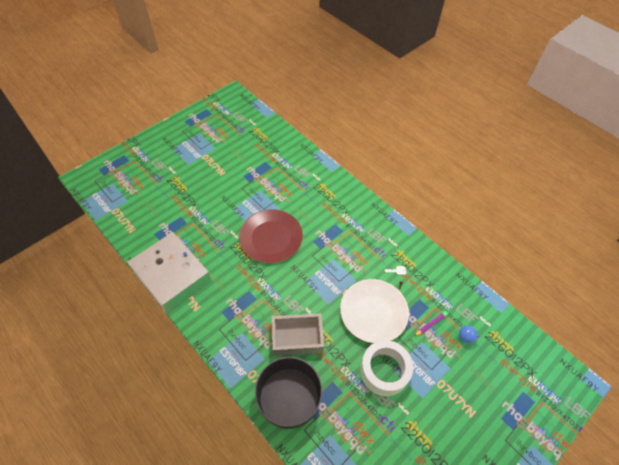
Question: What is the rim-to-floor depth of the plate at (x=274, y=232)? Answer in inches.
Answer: 0.4 inches.

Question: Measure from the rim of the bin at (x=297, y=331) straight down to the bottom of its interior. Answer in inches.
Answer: 1.4 inches.

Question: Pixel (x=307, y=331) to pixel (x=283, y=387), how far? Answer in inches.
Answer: 5.4 inches.

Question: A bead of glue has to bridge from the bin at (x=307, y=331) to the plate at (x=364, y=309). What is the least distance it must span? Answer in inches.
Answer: 1.9 inches.

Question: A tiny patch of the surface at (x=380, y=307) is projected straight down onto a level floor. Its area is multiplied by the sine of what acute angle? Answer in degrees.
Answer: 90°.

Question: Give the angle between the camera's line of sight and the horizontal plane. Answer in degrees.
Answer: 57°.

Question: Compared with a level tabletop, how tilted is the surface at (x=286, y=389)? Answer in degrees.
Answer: 0°.

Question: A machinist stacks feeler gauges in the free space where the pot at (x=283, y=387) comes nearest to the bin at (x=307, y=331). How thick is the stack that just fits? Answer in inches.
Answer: 1.0 inches.

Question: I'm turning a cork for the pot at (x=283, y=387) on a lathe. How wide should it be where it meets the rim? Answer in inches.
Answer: 5.2 inches.

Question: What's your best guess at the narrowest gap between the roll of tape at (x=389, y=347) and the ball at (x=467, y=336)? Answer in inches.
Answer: 5.4 inches.

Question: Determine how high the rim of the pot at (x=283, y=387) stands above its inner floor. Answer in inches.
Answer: 2.4 inches.

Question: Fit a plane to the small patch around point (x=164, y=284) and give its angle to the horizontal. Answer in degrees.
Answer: 0°.

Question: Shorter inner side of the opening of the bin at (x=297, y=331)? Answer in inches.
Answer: 2.6 inches.

